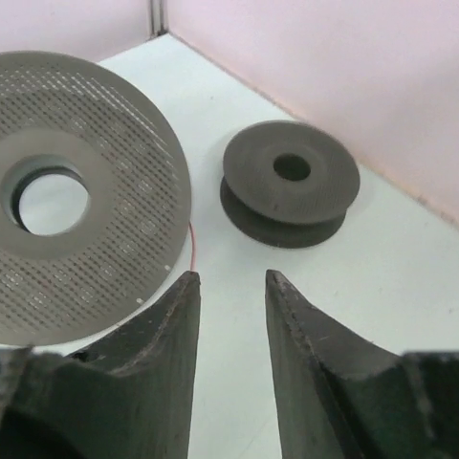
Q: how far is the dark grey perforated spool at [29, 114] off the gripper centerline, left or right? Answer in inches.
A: Around 5.3in to the left.
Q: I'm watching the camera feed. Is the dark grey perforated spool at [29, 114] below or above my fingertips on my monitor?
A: In the 2D image, the dark grey perforated spool at [29, 114] is above the fingertips.
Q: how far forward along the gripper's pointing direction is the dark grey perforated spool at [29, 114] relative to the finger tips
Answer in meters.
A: Around 0.147m to go.
